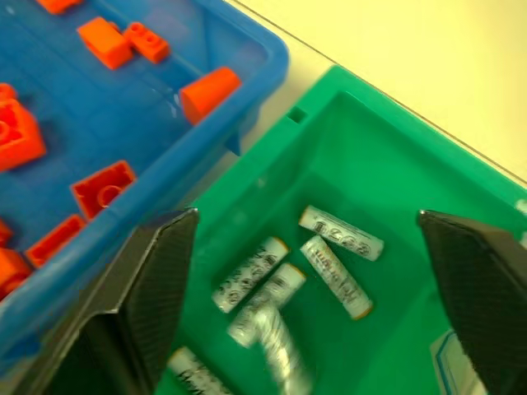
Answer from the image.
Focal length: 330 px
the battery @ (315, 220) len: 5 cm.
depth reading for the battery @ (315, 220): 20 cm.
